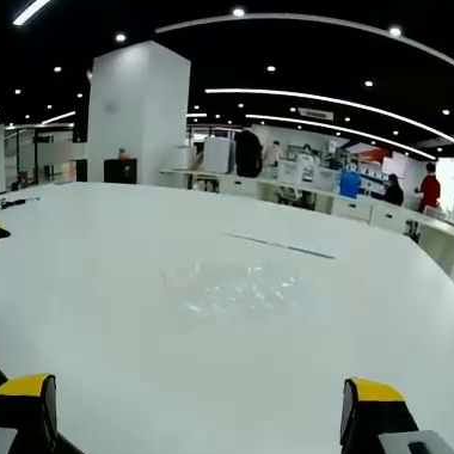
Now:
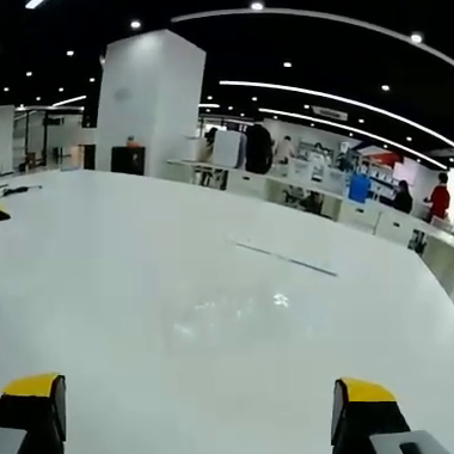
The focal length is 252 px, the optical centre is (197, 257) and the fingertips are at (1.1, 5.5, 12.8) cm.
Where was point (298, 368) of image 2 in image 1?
[305, 346]
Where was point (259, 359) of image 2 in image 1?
[266, 340]
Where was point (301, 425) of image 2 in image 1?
[308, 400]
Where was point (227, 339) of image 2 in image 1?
[232, 324]
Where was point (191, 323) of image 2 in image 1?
[193, 313]
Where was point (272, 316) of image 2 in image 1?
[274, 302]
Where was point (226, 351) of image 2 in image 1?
[232, 335]
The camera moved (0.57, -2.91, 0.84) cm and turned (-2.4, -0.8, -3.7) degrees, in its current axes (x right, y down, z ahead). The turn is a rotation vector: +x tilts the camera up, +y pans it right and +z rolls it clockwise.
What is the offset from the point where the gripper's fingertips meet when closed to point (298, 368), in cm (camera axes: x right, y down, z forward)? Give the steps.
Match in image 1: (305, 346)
Lens distortion: too large to triangulate
Depth ≈ 27.5 cm
Right of the camera ≈ 12.6 cm
Down from the camera ≈ 13.9 cm
Offset = (right, down, depth) − fingertips = (12.6, 13.9, 27.5) − (1.1, 5.5, 12.8) = (11.5, 8.4, 14.7) cm
Between the fingers? no
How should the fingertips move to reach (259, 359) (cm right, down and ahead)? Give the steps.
Match in image 1: (266, 340)
Lens distortion: too large to triangulate
Depth ≈ 28.9 cm
Right of the camera ≈ 7.8 cm
Down from the camera ≈ 12.7 cm
Offset = (right, down, depth) − fingertips = (7.8, 12.7, 28.9) − (1.1, 5.5, 12.8) = (6.7, 7.2, 16.1) cm
Between the fingers? no
